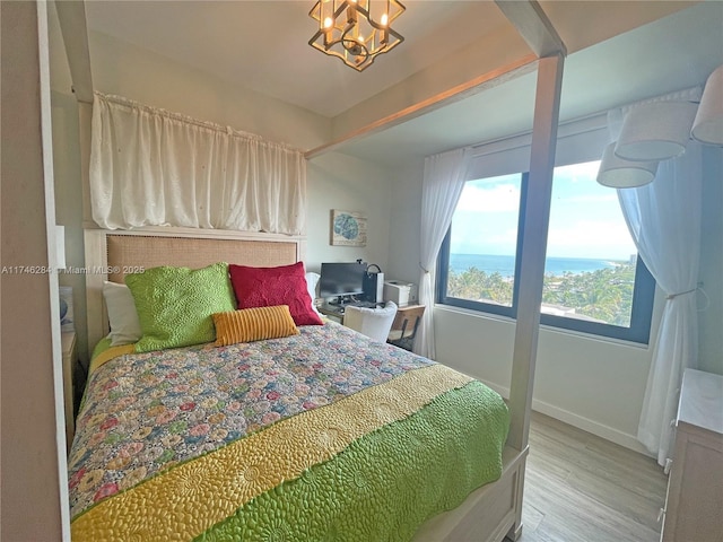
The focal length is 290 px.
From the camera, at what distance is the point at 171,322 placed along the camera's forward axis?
5.36ft

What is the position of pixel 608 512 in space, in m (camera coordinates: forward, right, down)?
(1.56, 1.32, 1.29)

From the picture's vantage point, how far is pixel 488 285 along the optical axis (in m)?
3.04

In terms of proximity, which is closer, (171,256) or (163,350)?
(163,350)

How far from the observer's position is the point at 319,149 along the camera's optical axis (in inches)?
103

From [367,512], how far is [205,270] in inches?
68.1

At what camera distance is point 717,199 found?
1.79 m

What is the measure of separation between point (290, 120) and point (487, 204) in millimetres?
2161

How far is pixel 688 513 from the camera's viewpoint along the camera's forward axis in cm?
118

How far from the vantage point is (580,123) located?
230 centimetres

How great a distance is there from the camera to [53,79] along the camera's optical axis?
5.99 ft

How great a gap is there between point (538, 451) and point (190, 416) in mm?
2222

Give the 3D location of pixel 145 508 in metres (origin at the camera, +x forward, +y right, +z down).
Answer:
(0.65, -0.48, 0.53)

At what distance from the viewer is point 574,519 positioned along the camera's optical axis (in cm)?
152

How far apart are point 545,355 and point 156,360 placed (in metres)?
2.78

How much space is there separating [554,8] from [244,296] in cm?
245

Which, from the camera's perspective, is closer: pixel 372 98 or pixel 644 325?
pixel 644 325

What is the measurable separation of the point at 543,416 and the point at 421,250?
1934mm

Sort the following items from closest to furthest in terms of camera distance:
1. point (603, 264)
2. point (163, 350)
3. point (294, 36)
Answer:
point (163, 350) → point (294, 36) → point (603, 264)

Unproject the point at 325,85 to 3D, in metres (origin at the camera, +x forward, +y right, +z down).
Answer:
(2.54, -0.31, -1.62)

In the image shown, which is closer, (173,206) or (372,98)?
(173,206)

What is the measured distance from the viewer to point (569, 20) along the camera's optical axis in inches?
60.2

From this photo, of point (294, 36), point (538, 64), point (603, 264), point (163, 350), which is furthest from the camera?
point (603, 264)
